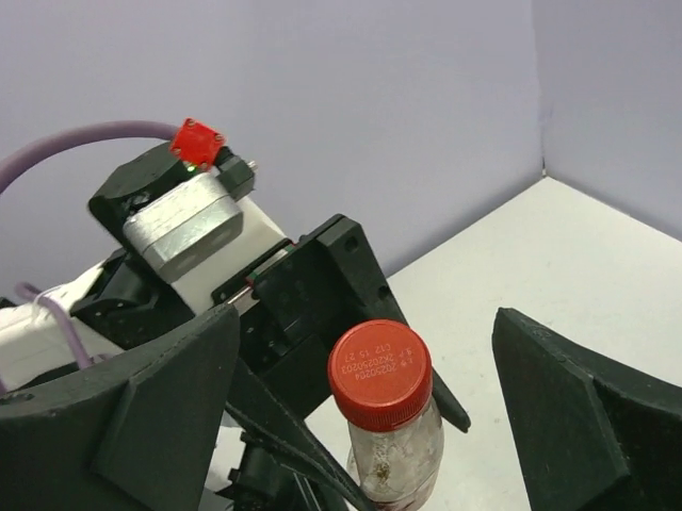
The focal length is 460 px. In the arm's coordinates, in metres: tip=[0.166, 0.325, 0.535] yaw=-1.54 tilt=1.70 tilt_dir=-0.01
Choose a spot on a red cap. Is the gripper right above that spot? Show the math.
Red cap: pixel (378, 364)
Going straight down, the gripper lands at: (392, 371)
Offset right in the picture ≈ -0.005 m
Offset up in the picture ≈ 0.004 m
Picture right, in the arm's axes = (cos(yaw), sin(yaw)) = (cos(-1.54), sin(-1.54)) = (0.031, -1.000)
Picture up, in the arm's axes = (-sin(yaw), cos(yaw)) = (1.000, 0.031)
Move = offset right × picture right + offset up × picture up = -0.005 × (0.031, -1.000) + 0.004 × (1.000, 0.031) = (0.004, 0.005) m
Goal = tip + move = (0.166, 0.325) + (0.004, 0.005) = (0.170, 0.330) m
Distance to move = √(0.004² + 0.005²) = 0.006 m
Lined up (within 0.02 m)? 0.006 < 0.02, so yes
